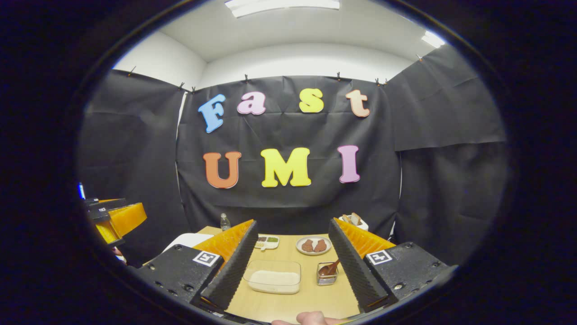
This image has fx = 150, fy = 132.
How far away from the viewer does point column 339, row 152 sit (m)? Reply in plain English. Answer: The range from the camera to point column 339, row 152 is 1.025 m.
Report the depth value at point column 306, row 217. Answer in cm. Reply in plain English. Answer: The camera sees point column 306, row 217 at a depth of 100.2 cm.
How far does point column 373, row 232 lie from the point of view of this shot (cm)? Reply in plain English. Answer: Point column 373, row 232 has a depth from the camera of 94.0 cm.
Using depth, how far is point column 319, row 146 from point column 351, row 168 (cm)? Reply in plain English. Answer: The estimated distance from point column 351, row 168 to point column 319, row 146 is 29.8 cm.
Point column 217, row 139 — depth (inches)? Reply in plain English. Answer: The distance between the lens and point column 217, row 139 is 40.1 in.
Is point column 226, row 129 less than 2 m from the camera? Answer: yes
